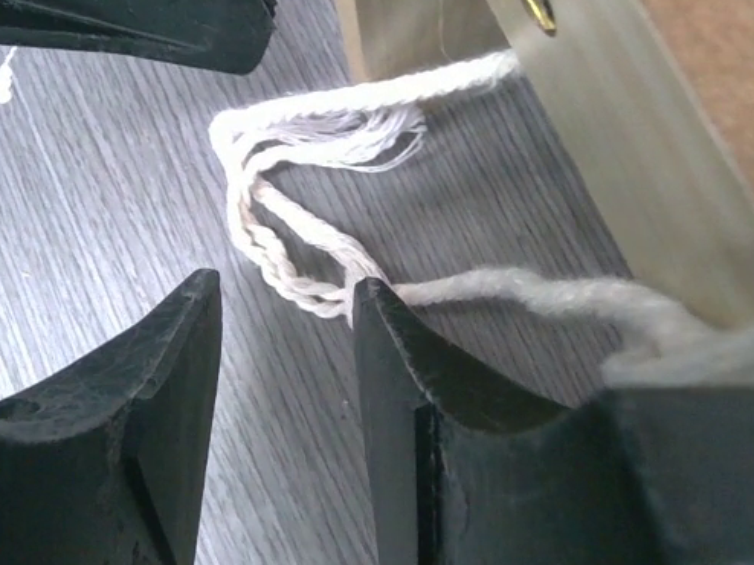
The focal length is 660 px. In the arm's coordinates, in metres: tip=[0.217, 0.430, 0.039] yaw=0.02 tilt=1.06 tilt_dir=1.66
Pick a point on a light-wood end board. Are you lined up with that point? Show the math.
Light-wood end board: pixel (750, 142)
Spot straight below the gripper: (295, 295)
Gap right in the image ≈ 0.049 m
Gap up in the image ≈ 0.004 m
Image right, in the arm's axes = (cos(yaw), sin(yaw)) = (cos(0.02), sin(0.02)) = (1.000, 0.020)
Image up, in the arm's axes = (-sin(yaw), cos(yaw)) = (-0.020, 1.000)
Move = gap right * image right + gap up * image up = 0.049 * (1.000, 0.020) + 0.004 * (-0.020, 1.000) = (0.049, 0.005) m
Target = tip + move = (0.217, 0.430) + (0.049, 0.005) = (0.266, 0.435) m
Distance to move = sqrt(0.049^2 + 0.005^2) = 0.049 m
Lined up (within 0.02 m)? 0.049 >= 0.02, so no
